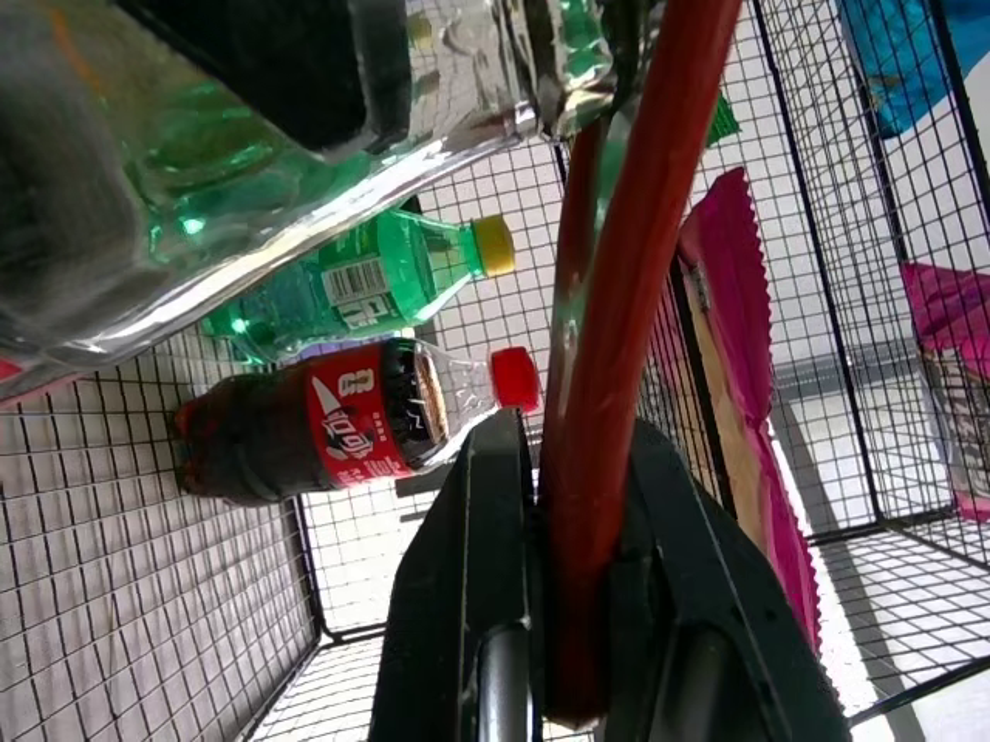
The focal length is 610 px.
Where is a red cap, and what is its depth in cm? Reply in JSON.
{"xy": [514, 370], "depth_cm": 24.9}
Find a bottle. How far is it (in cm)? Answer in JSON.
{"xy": [387, 408], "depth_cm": 23.8}
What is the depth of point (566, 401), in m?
0.06
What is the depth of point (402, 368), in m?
0.24
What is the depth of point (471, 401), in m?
0.25
